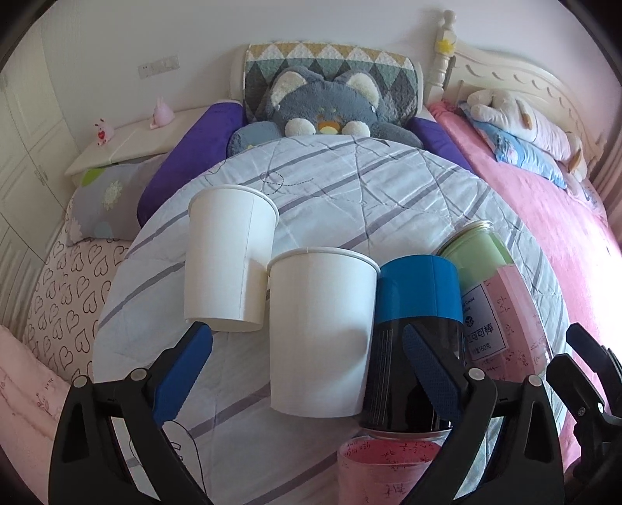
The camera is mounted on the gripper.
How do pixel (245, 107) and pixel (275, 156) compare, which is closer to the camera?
Pixel (275, 156).
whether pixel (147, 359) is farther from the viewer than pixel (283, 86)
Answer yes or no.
No.
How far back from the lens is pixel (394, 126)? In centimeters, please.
68.3 cm.
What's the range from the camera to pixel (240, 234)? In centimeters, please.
14.3 cm.
